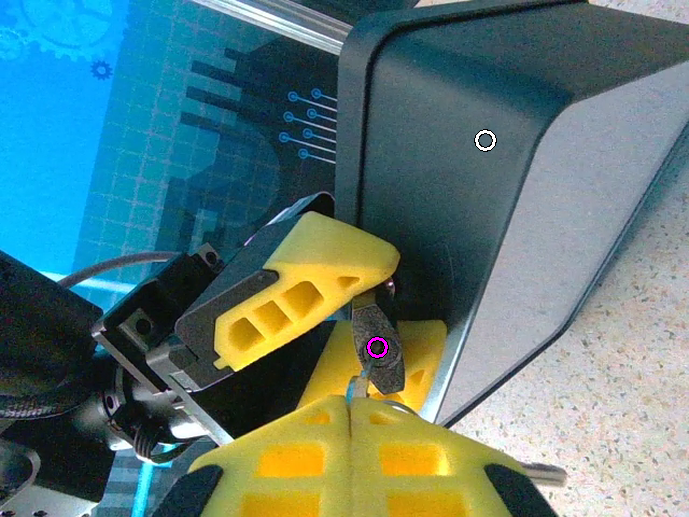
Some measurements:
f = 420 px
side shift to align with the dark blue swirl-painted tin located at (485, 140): 3 centimeters to the right.
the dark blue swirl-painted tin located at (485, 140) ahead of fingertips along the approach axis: 4 centimeters.
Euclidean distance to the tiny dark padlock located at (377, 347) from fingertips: 3 centimeters.
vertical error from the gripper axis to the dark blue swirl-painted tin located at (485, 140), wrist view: 5 centimeters up.
